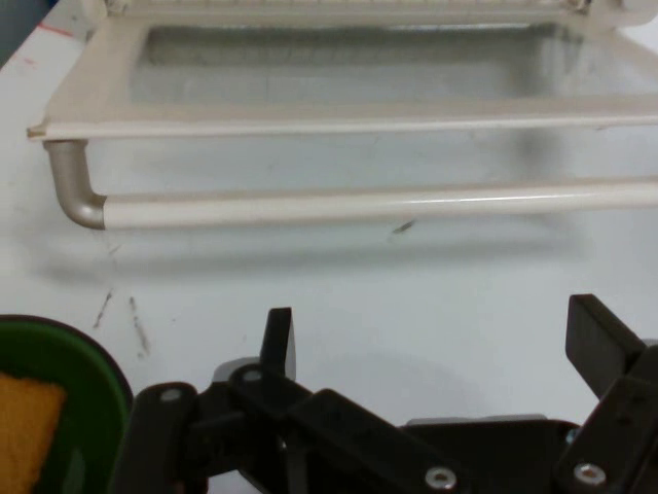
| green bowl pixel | <77, 396> |
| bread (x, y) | <24, 432> |
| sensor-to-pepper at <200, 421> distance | not found |
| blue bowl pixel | not in the image |
